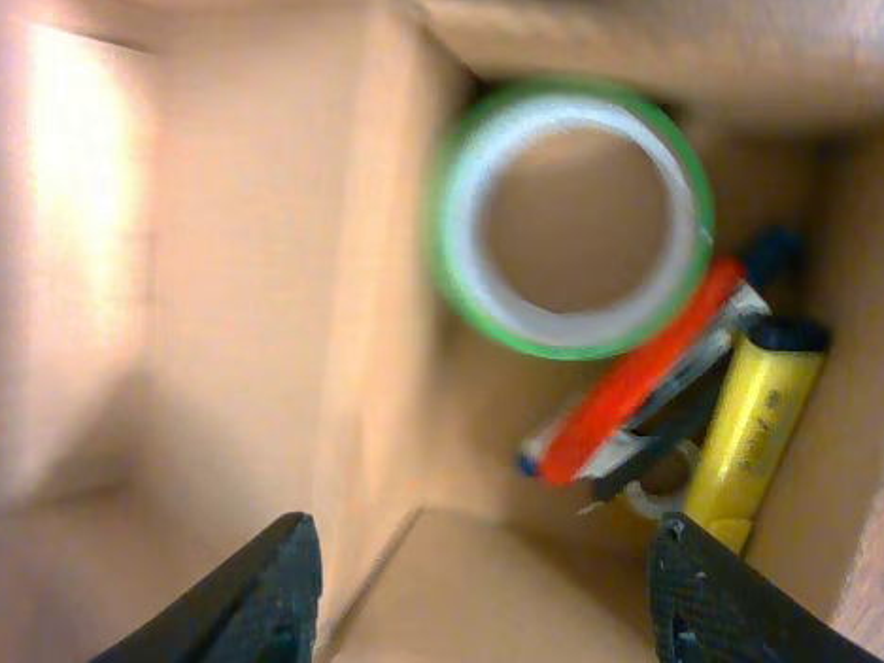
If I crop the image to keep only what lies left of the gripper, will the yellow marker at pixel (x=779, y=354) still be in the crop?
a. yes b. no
b. no
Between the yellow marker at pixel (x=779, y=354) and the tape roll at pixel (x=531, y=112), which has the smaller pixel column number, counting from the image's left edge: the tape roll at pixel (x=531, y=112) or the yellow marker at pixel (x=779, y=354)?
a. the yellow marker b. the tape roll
b. the tape roll
